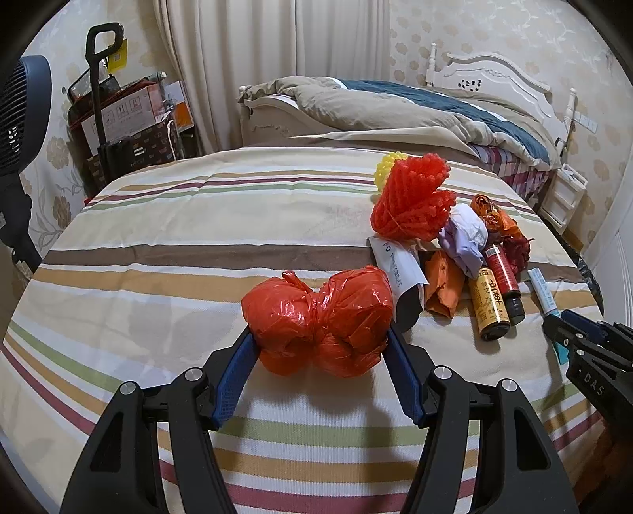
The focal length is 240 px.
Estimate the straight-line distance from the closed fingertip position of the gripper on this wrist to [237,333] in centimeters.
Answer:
5.4

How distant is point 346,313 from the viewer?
0.311 ft

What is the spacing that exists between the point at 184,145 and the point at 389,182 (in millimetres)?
1781

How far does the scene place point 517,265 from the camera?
16.4cm

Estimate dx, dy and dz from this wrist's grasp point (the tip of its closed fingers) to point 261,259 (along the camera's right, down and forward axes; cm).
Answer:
(-4.5, -3.9, 5.9)

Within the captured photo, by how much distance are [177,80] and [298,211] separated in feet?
5.337

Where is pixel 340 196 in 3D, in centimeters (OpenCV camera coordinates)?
(2.4, -7.4, 25.4)

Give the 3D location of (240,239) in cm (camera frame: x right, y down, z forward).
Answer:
(-6.9, -2.3, 20.8)

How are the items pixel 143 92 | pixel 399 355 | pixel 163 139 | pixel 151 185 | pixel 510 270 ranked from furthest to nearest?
1. pixel 163 139
2. pixel 143 92
3. pixel 151 185
4. pixel 510 270
5. pixel 399 355

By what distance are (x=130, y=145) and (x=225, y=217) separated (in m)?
0.653

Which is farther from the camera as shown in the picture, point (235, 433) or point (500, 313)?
point (500, 313)

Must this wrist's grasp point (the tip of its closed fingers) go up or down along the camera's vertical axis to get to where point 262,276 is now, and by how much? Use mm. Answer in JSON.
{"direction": "up", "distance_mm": 26}

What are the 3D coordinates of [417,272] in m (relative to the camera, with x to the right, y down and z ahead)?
(0.061, 0.004, 0.139)

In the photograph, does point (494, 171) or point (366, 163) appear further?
point (494, 171)

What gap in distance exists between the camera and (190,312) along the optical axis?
6.09 inches

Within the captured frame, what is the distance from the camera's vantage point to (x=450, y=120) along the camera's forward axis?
0.436 m

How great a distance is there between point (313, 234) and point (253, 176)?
14.5 cm

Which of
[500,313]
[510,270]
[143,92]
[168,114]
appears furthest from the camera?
[168,114]

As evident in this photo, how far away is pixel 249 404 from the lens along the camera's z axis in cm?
11.4

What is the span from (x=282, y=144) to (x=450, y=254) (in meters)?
0.326

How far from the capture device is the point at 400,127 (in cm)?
43.4

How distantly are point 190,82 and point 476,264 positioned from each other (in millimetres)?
1920

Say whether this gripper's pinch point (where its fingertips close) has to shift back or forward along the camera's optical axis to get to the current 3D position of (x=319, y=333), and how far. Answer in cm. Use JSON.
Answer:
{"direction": "back", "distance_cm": 3.1}

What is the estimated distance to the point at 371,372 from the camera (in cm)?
12.8

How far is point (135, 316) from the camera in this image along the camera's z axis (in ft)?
0.485

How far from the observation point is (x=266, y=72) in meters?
1.395

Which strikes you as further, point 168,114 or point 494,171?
point 168,114
